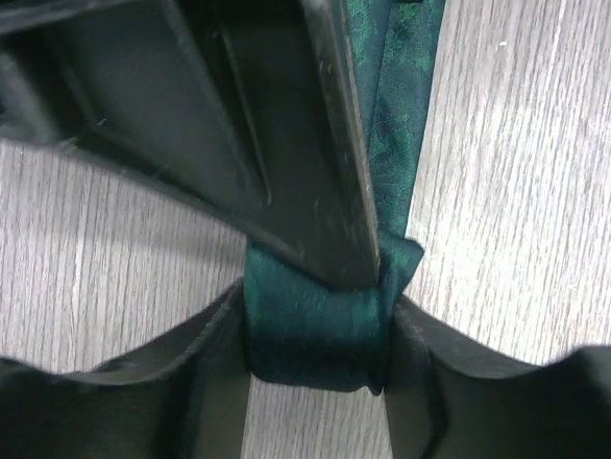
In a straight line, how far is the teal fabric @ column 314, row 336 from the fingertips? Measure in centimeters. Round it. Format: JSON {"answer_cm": 4}
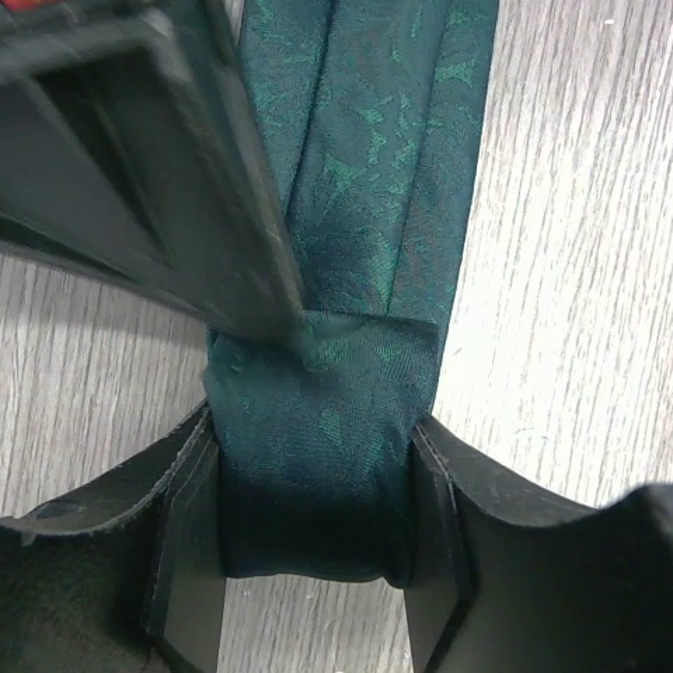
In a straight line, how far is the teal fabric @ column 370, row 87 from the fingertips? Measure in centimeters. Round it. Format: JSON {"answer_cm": 9}
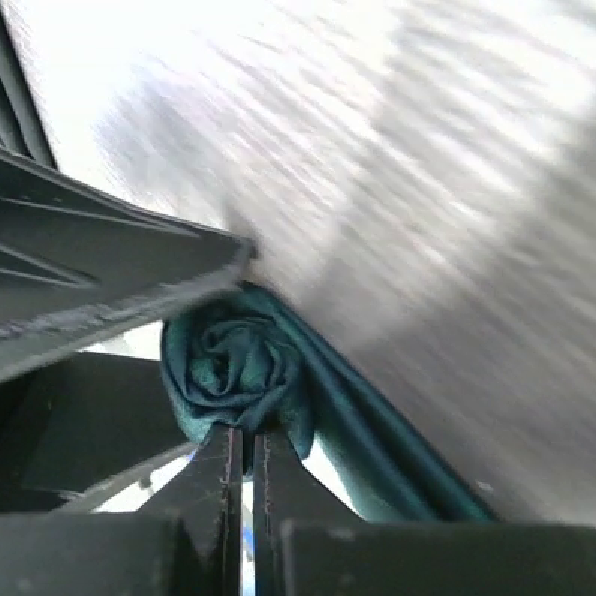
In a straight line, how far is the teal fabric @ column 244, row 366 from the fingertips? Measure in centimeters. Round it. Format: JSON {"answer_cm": 2}
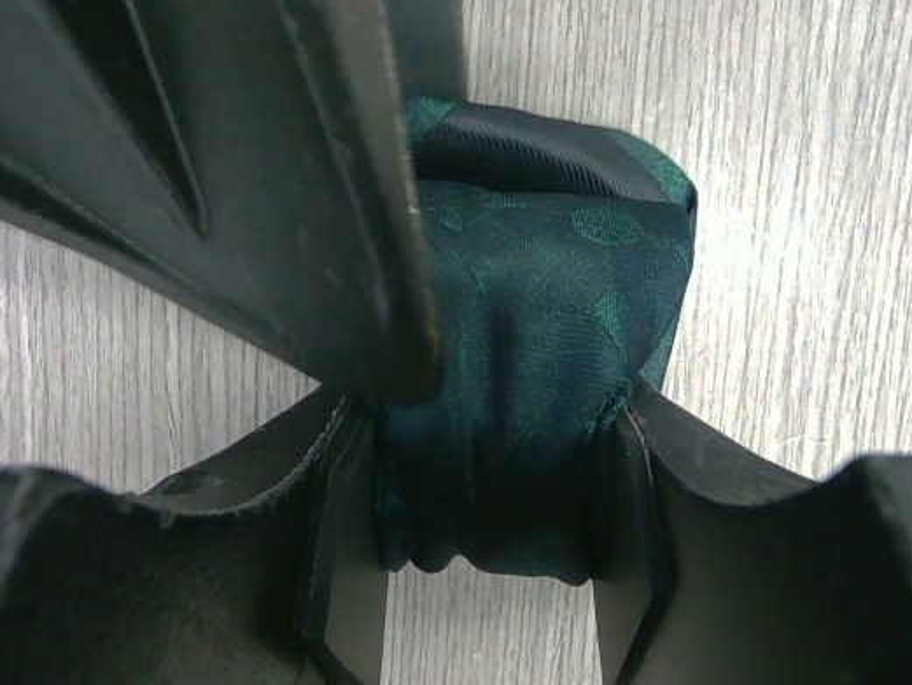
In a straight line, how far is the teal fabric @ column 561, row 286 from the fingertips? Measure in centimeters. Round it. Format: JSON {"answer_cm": 5}
